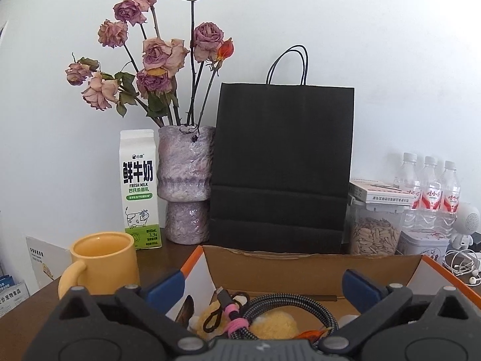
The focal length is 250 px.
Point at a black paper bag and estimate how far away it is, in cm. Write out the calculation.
Pixel: (282, 142)
Endpoints: (214, 149), (350, 159)
Size in pixels = √((350 - 214)² + (159 - 149)²) = 136 px
Actual size ≈ 25.1 cm
Distance from the camera = focal length · actual size / size in pixels = 250 · 25.1 / 136 = 46.1 cm
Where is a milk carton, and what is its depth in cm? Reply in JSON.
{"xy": [137, 143], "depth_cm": 41.0}
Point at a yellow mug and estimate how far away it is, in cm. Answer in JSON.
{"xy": [103, 264], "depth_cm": 24.5}
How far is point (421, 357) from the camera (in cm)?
4.6
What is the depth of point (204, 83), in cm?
51.0
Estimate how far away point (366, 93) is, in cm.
48.9
